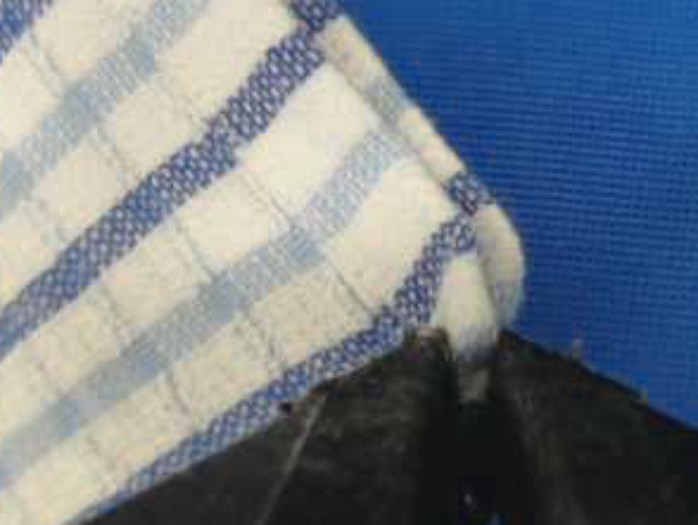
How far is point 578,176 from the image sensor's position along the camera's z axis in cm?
21.4

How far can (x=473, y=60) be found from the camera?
219mm

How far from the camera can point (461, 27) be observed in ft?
0.72

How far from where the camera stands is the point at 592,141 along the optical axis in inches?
8.47

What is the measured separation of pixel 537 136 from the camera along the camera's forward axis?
0.709 ft

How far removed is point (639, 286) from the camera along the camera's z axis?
0.21 meters
